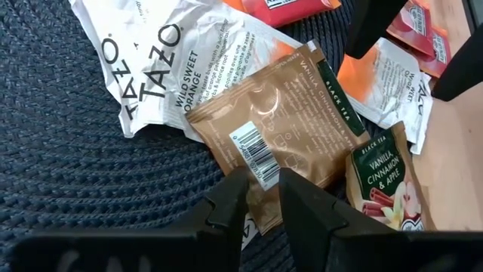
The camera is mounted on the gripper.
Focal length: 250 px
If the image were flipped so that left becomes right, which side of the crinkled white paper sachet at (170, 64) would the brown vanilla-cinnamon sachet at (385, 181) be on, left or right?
left
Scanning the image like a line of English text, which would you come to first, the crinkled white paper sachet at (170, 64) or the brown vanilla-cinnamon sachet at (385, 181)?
the crinkled white paper sachet
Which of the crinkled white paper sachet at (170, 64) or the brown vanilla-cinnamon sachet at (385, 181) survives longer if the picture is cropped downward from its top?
the brown vanilla-cinnamon sachet
